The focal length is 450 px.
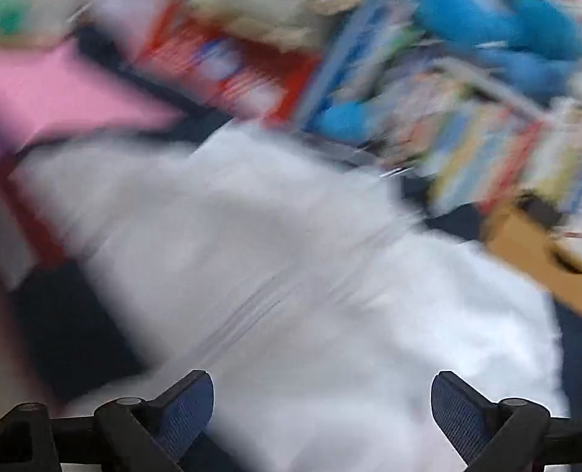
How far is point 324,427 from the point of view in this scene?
0.185 m

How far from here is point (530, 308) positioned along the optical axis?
1.339 ft

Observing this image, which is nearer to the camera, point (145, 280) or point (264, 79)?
point (145, 280)

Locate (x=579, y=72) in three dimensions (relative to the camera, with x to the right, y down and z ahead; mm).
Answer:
(464, -281, 607)

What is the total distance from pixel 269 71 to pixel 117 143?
0.445 metres

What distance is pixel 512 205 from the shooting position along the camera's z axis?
619 millimetres

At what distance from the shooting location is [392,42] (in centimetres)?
66.6

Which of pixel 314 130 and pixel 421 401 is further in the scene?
pixel 314 130

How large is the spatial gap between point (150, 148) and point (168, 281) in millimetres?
189

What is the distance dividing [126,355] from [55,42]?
2.201ft

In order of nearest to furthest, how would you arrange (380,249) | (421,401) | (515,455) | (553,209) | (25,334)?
1. (515,455)
2. (25,334)
3. (421,401)
4. (380,249)
5. (553,209)

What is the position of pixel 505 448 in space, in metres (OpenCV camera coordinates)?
(0.037, 0.037, 0.067)

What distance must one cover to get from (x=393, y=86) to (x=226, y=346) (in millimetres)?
600

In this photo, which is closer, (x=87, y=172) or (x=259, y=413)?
(x=259, y=413)

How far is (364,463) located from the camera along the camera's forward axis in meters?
0.175

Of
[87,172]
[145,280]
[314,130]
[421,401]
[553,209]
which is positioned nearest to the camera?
[145,280]

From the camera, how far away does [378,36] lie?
2.191ft

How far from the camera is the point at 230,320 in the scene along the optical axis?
0.714 feet

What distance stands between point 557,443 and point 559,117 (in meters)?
0.705

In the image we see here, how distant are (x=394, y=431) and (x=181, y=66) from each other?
783 millimetres

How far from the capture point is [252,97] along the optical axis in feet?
2.478

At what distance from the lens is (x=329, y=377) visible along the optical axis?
0.221 m

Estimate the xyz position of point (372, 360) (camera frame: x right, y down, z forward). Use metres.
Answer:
(0.047, 0.073, 0.255)
